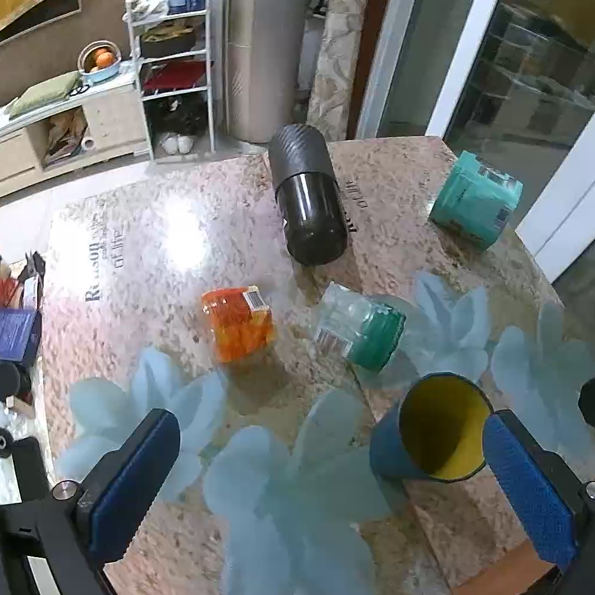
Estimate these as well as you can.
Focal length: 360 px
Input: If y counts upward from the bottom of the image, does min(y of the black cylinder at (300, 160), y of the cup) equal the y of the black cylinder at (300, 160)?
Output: No
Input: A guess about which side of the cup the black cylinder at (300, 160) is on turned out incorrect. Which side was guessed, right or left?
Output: Right
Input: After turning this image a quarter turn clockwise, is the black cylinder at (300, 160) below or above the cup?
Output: Above
